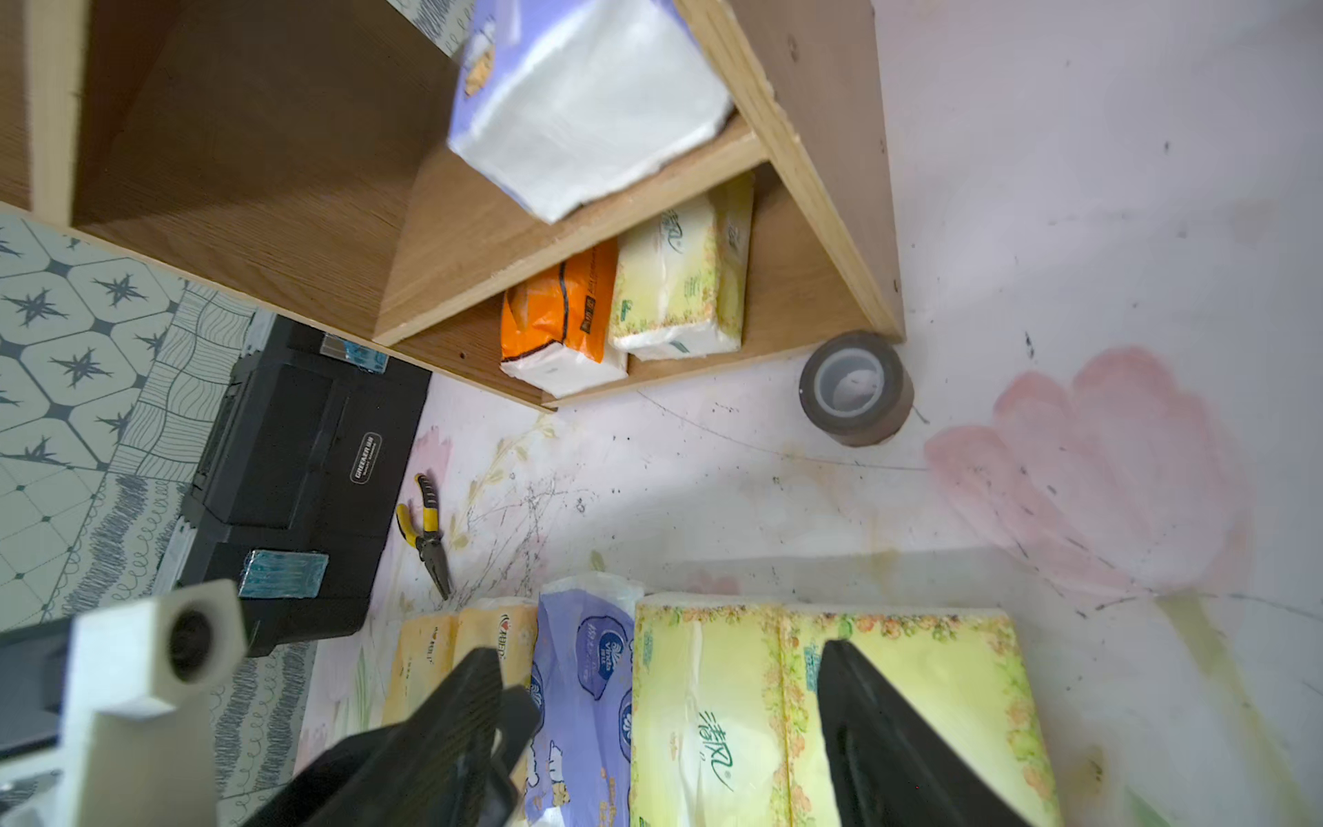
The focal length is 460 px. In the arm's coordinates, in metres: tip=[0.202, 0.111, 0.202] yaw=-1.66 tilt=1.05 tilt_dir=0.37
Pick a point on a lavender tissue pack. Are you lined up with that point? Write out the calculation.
Lavender tissue pack: at (581, 687)
Where the gripper would land if it went straight down: (890, 647)
Offset right in the image ≈ -0.174 m
Offset up in the image ≈ -0.025 m
Image right, in the arm's axes = (cos(yaw), sin(yaw)) = (cos(-1.66), sin(-1.66)) = (-0.089, -0.996)
Image up, in the arm's axes = (-sin(yaw), cos(yaw)) = (0.996, -0.089)
Move = offset right × image right + offset up × image up = -0.174 × (-0.089, -0.996) + (-0.025) × (0.996, -0.089) = (-0.009, 0.176) m
Goal = tip + move = (0.202, 0.111) + (-0.009, 0.176) = (0.193, 0.287) m
Distance to move = √((-0.009)² + 0.176²) = 0.176 m
Lined up (within 0.02 m)? 0.176 ≥ 0.02, so no
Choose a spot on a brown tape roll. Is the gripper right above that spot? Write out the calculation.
Brown tape roll: at (856, 389)
Where the gripper would land if it went straight down: (890, 647)
Offset right in the image ≈ 0.011 m, after correcting for the viewing angle (in raw pixels, the point is left of the landing spot)
Offset up in the image ≈ 0.122 m
Image right, in the arm's axes = (cos(yaw), sin(yaw)) = (cos(-1.66), sin(-1.66)) = (-0.089, -0.996)
Image up, in the arm's axes = (-sin(yaw), cos(yaw)) = (0.996, -0.089)
Move = offset right × image right + offset up × image up = 0.011 × (-0.089, -0.996) + 0.122 × (0.996, -0.089) = (0.121, -0.022) m
Goal = tip + move = (0.202, 0.111) + (0.121, -0.022) = (0.323, 0.089) m
Distance to move = √(0.121² + (-0.022)²) = 0.123 m
Lined up (within 0.02 m)? 0.123 ≥ 0.02, so no
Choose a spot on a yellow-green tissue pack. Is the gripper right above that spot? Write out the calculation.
Yellow-green tissue pack: at (677, 302)
Where the gripper would land if it went straight down: (890, 647)
Offset right in the image ≈ -0.078 m
Offset up in the image ≈ 0.190 m
Image right, in the arm's axes = (cos(yaw), sin(yaw)) = (cos(-1.66), sin(-1.66)) = (-0.089, -0.996)
Image up, in the arm's axes = (-sin(yaw), cos(yaw)) = (0.996, -0.089)
Move = offset right × image right + offset up × image up = -0.078 × (-0.089, -0.996) + 0.190 × (0.996, -0.089) = (0.196, 0.061) m
Goal = tip + move = (0.202, 0.111) + (0.196, 0.061) = (0.398, 0.172) m
Distance to move = √(0.196² + 0.061²) = 0.205 m
Lined up (within 0.02 m)? 0.205 ≥ 0.02, so no
